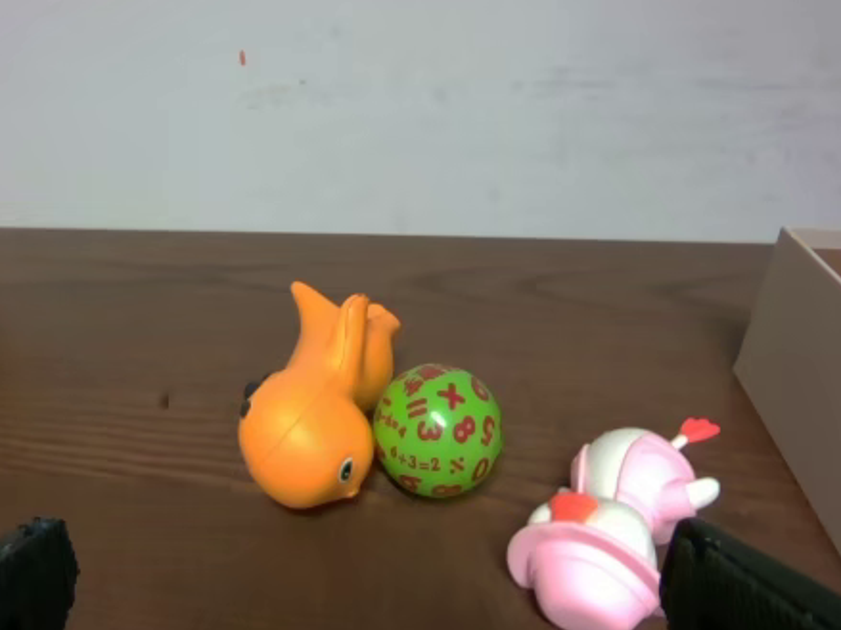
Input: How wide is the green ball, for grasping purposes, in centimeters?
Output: 6
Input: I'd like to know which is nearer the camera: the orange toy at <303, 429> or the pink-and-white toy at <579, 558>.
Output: pink-and-white toy
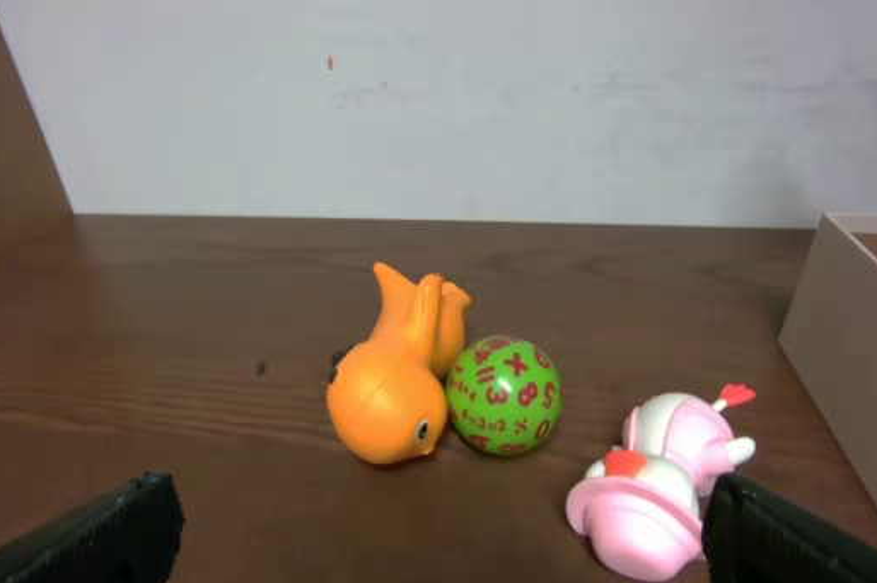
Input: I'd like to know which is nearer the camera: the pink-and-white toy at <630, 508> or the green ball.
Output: pink-and-white toy
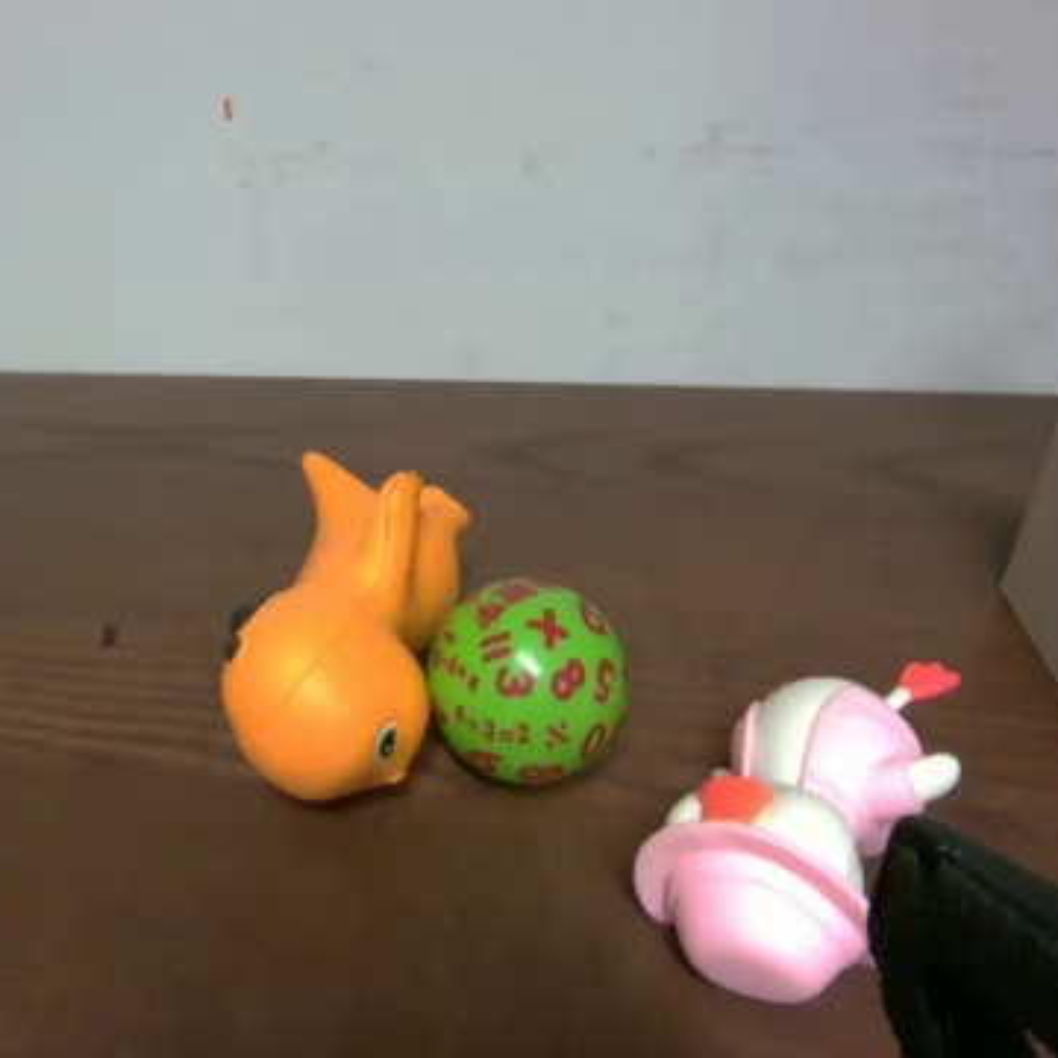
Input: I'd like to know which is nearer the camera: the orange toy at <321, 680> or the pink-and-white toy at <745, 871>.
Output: pink-and-white toy
